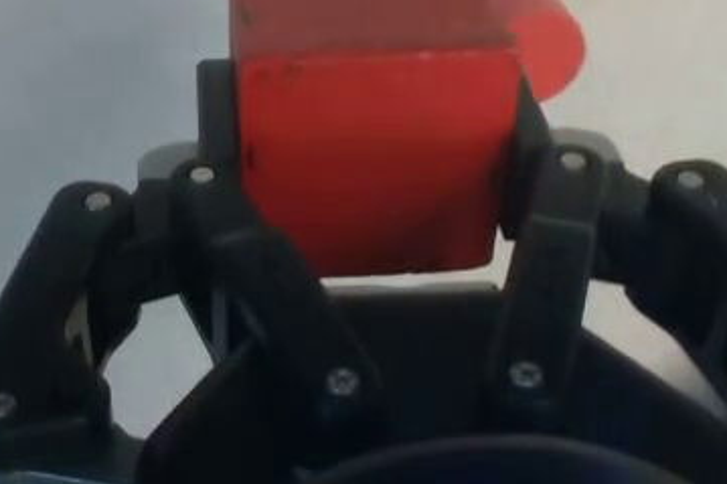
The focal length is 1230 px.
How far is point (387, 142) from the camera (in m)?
0.19
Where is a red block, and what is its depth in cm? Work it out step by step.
Location: (377, 61)
Edge pixels: (239, 119), (516, 106)
Size in the image = √((516 − 239)² + (119 − 106)²) = 277 px
Actual size ≈ 4.2 cm
Distance from the camera = focal length × actual size ÷ size in the image = 1230 × 4.2 ÷ 277 = 18.6 cm
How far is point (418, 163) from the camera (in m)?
0.20
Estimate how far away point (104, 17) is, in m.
0.38
